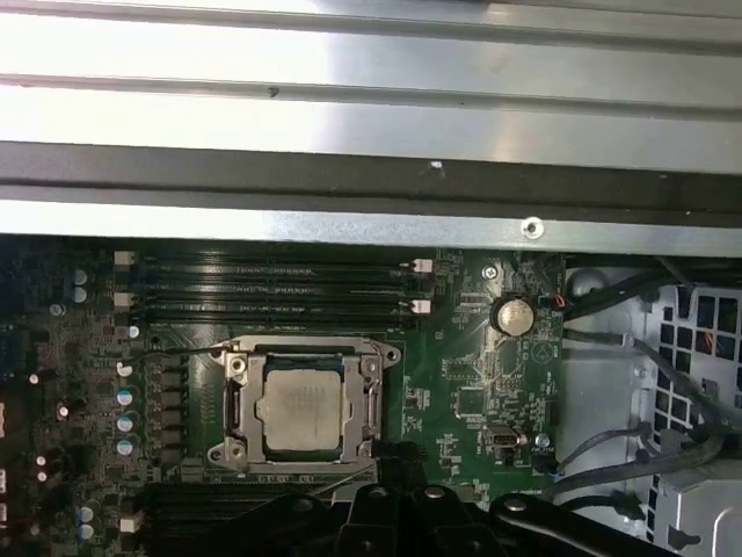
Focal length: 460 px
**Question:** Could you tell me whether the cpu would fit into a gap 3.2cm wide?
**Answer:** no

**Question:** How distant is the motherboard at (465, 373) from the socket at (238, 400), in centimetres?
**Answer:** Roughly 13cm.

